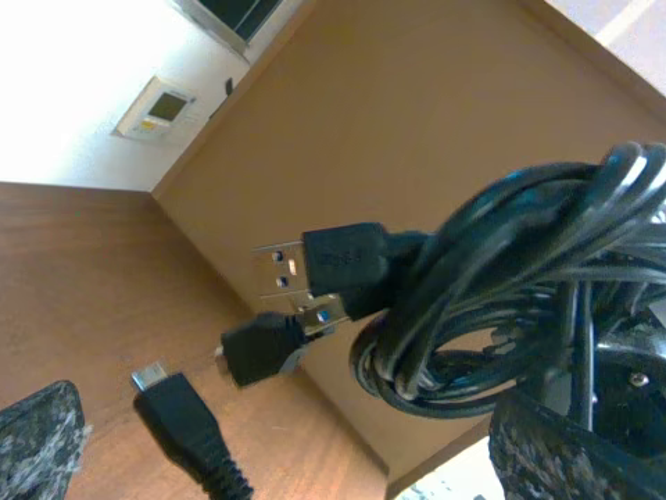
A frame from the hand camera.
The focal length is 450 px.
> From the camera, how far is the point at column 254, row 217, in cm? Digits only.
97.8
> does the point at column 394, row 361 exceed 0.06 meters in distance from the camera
Yes
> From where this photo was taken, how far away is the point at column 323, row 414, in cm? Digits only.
89.1
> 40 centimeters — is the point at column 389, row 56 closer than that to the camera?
No
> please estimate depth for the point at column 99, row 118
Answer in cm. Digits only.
71.8
